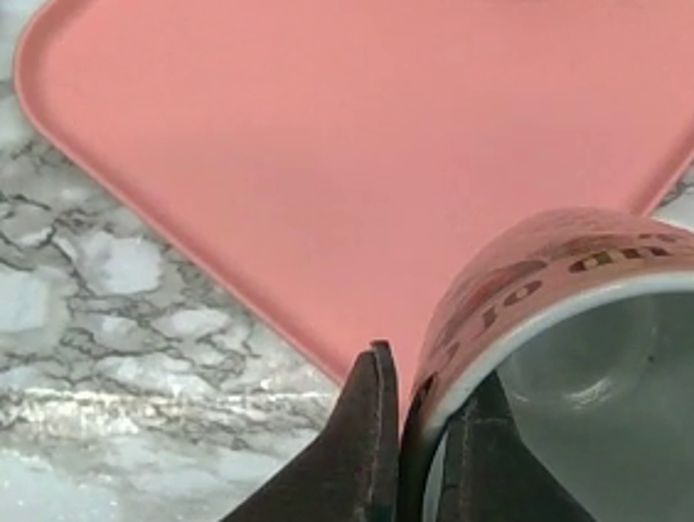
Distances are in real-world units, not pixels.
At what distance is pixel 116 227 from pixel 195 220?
2.9 centimetres

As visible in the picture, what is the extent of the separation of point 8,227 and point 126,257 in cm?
4.4

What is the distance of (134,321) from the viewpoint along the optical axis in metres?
0.362

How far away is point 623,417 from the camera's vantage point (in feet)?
0.608

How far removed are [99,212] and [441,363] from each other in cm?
26.5

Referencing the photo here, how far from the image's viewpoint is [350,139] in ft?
1.215

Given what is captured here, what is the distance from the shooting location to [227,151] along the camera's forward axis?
370 millimetres

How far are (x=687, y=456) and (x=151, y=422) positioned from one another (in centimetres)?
23.0

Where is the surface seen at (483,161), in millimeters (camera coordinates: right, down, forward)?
(53, -38, 368)

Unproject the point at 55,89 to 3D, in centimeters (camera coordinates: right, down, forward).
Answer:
(-10.7, -6.3, 37.4)

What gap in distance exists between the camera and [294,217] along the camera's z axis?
1.198ft

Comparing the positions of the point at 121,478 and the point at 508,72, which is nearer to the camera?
the point at 121,478

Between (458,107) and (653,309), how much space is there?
202 mm

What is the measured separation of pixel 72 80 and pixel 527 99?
17.2cm

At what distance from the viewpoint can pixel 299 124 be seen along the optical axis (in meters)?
0.371

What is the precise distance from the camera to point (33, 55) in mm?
371

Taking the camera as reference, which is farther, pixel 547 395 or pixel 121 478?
pixel 121 478

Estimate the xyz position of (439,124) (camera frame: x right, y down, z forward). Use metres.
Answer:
(0.036, -0.053, 0.371)

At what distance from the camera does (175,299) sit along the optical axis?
363 mm

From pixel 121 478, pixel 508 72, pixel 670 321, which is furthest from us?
pixel 508 72

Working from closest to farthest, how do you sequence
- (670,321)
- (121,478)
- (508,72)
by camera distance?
(670,321) → (121,478) → (508,72)

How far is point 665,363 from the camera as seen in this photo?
0.593 ft
